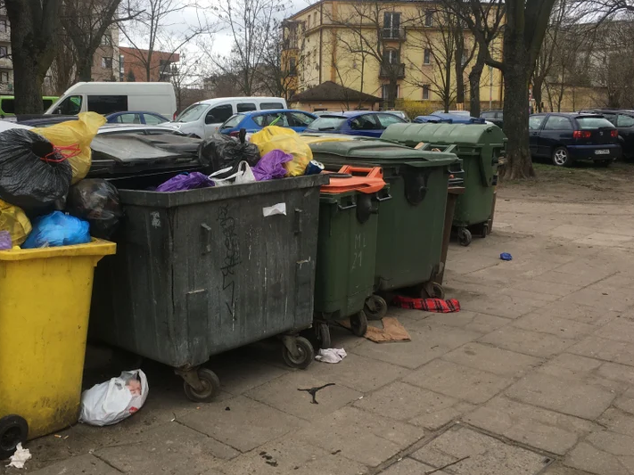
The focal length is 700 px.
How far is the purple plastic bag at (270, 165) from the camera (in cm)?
464.5
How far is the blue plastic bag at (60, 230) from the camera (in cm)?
353.5
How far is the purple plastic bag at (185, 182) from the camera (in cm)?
403.5
